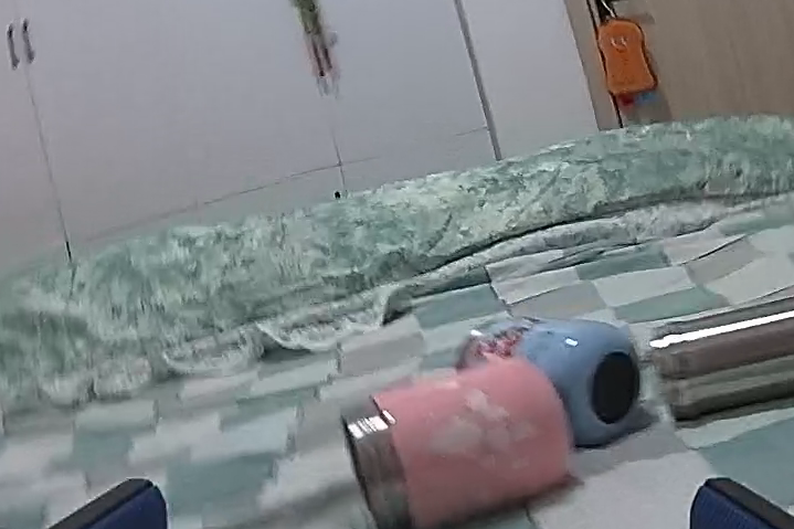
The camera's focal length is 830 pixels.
**Question:** If you cut out the pink cup at (443, 450) and the blue cup at (590, 360) and pasted them in a row reversing their left-to-right order, which would be leftmost, the pink cup at (443, 450) or the blue cup at (590, 360)?
**Answer:** the blue cup

**Question:** A curtain is raised over the photo from its bottom edge. Which of the blue cup at (590, 360) or the pink cup at (443, 450) gets covered first?
**Answer:** the pink cup

**Question:** If the camera image were flipped horizontally, on which side of the pink cup at (443, 450) would the blue cup at (590, 360) appear, right or left?
**Answer:** left

**Question:** Pulling a blind down over this picture from the top, which disappears first: the pink cup at (443, 450) or the blue cup at (590, 360)?
**Answer:** the blue cup

